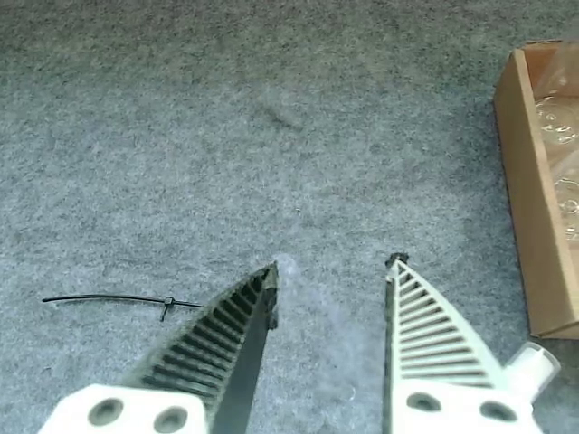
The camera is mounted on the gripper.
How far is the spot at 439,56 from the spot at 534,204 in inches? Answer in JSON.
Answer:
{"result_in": 5.2}
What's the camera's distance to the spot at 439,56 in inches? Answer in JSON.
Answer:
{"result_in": 11.0}
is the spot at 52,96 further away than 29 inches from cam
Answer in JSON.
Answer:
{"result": false}
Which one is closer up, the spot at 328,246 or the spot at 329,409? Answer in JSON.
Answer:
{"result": "spot at 329,409"}
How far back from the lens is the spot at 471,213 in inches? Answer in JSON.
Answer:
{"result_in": 9.1}
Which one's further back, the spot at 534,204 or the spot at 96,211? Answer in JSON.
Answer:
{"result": "spot at 96,211"}
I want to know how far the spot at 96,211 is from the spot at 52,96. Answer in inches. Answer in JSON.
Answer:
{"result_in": 4.3}
